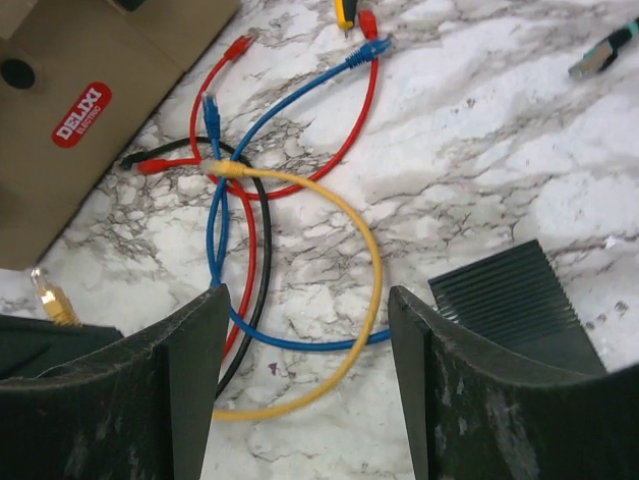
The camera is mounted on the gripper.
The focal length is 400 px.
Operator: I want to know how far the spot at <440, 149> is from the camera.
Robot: 0.293 m
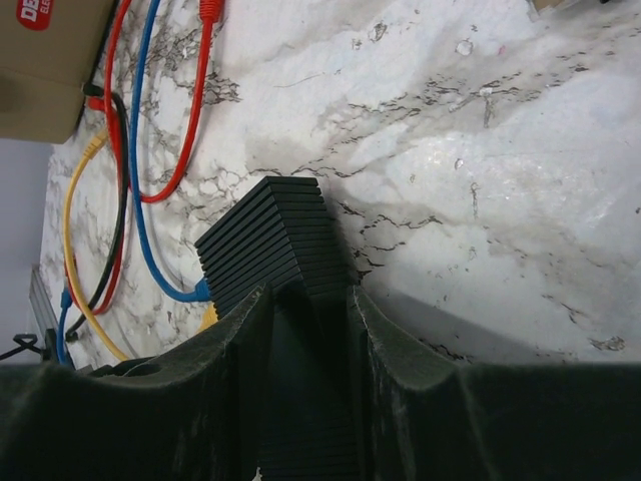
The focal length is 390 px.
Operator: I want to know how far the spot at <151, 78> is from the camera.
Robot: 0.331 m
